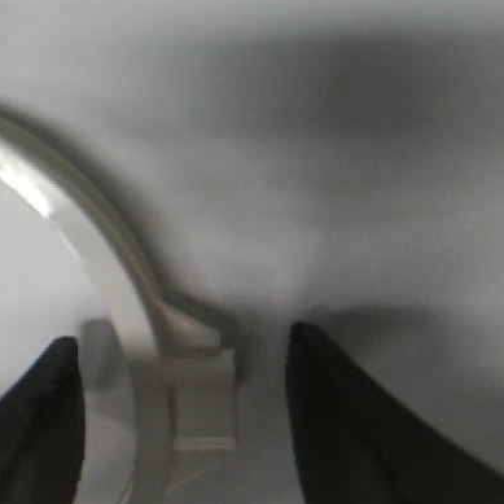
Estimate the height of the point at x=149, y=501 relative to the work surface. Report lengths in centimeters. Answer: 1.7 centimetres
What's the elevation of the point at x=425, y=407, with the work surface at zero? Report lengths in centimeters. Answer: 0.0 centimetres
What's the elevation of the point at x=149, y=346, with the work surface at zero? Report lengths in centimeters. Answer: 1.8 centimetres
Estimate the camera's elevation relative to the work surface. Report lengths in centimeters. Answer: 12.1 centimetres
